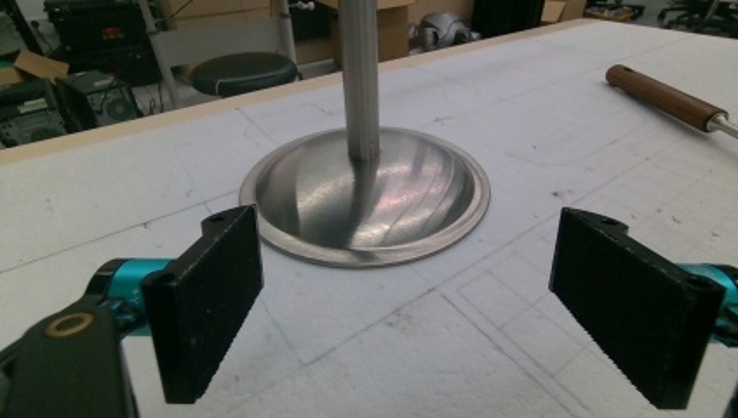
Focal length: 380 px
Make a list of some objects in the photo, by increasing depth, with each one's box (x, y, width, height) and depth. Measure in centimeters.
1. metal paper towel holder: [240, 0, 251, 268]; 21.4 cm
2. brown wooden handle utensil: [606, 64, 132, 74]; 26.2 cm
3. black round stool: [191, 52, 107, 46]; 110.5 cm
4. cardboard box: [171, 12, 94, 18]; 180.0 cm
5. cardboard box: [0, 51, 68, 34]; 182.5 cm
6. cardboard box: [320, 0, 96, 66]; 213.2 cm
7. cardboard box: [296, 38, 36, 26]; 259.6 cm

